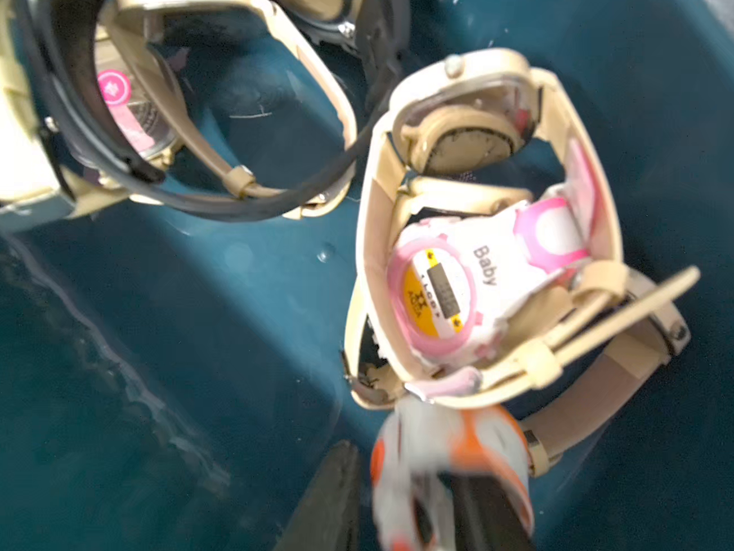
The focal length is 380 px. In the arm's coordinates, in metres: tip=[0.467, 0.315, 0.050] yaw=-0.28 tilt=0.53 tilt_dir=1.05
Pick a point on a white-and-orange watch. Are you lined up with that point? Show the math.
White-and-orange watch: pixel (484, 438)
Spot straight below the gripper: (392, 427)
Error right in the image ≈ 0.013 m
Error up in the image ≈ 0.016 m, after correcting for the viewing angle (in raw pixels, the point is below the landing spot)
Image right, in the arm's axes = (cos(yaw), sin(yaw)) = (cos(-0.28), sin(-0.28)) = (0.961, -0.276)
Image up, in the arm's axes = (-sin(yaw), cos(yaw)) = (0.276, 0.961)
Move = error right · image right + error up · image up = 0.013 · (0.961, -0.276) + 0.016 · (0.276, 0.961) = (0.017, 0.012) m
Goal = tip + move = (0.467, 0.315) + (0.017, 0.012) = (0.484, 0.327) m
Length of the move = √(0.017² + 0.012²) = 0.021 m
Lined up (within 0.02 m)? 0.021 ≥ 0.02, so no
